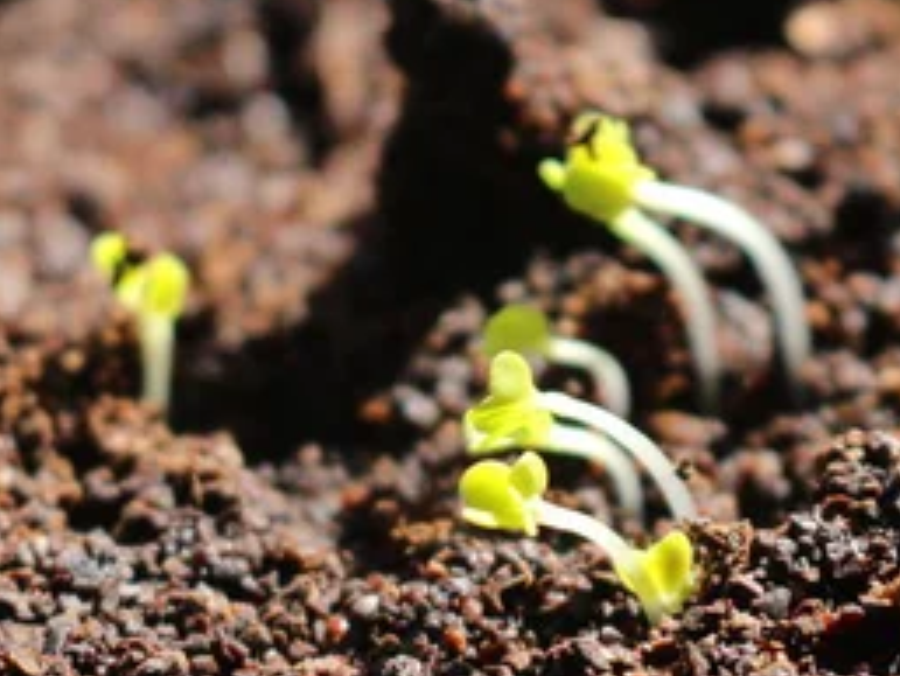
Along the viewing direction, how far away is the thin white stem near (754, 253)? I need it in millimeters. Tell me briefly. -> Around 182 mm.
